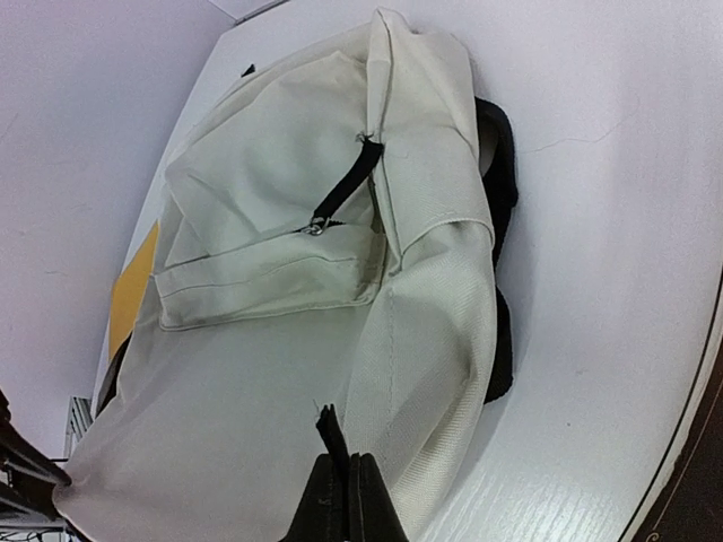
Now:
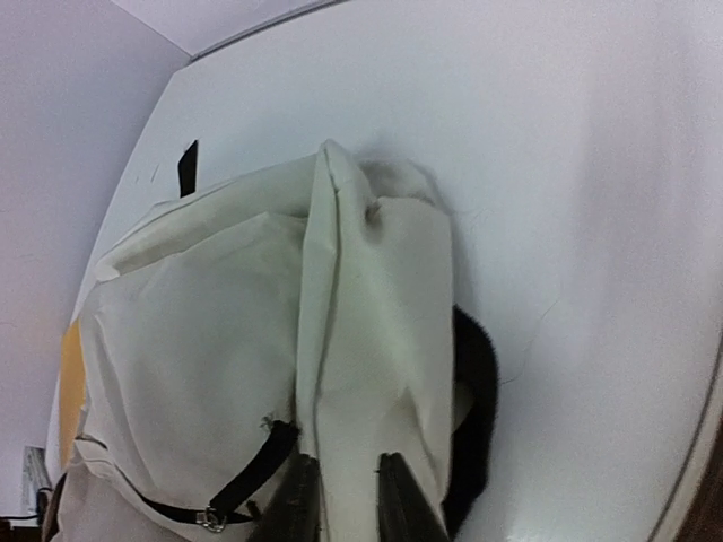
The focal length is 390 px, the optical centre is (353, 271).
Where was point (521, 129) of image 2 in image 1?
[559, 48]
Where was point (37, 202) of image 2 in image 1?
[91, 154]
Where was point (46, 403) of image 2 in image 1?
[94, 353]
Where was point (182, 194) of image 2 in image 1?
hidden
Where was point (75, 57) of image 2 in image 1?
[125, 19]
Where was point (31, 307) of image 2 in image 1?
[82, 256]
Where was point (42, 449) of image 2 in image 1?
[87, 399]
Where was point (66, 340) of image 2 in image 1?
[117, 287]
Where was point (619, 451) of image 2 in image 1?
[666, 278]
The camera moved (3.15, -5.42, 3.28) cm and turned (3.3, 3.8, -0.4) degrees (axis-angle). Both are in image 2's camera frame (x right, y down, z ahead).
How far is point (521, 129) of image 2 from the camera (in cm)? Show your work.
Match in image 1: (559, 48)
Lens distortion: too large to triangulate
Depth by eye ≈ 17.1 cm
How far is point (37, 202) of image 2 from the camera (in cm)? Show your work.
Match in image 1: (91, 154)
Lens distortion: too large to triangulate
Depth by eye ≈ 44.4 cm
